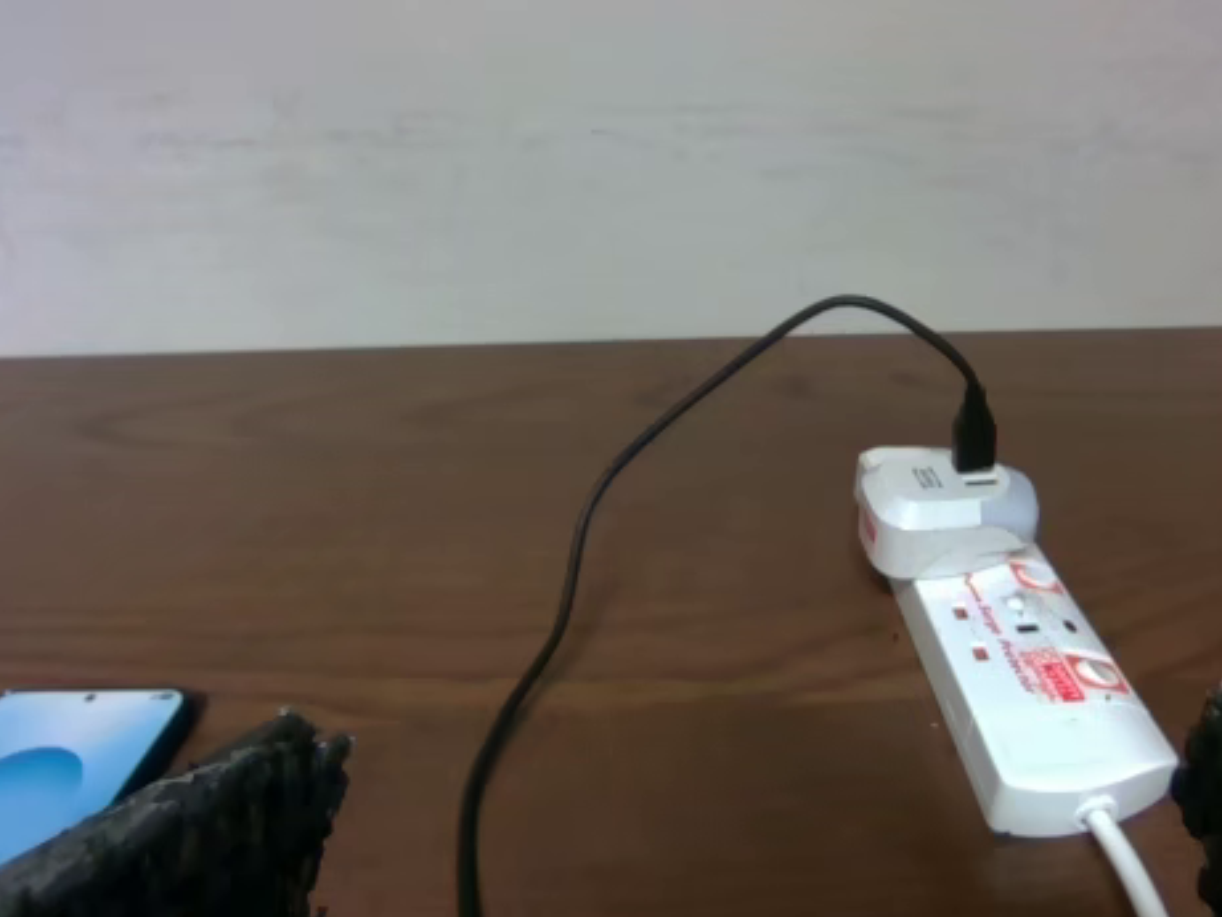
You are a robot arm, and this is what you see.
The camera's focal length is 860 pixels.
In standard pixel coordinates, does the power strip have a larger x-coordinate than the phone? yes
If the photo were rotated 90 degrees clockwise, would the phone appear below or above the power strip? above
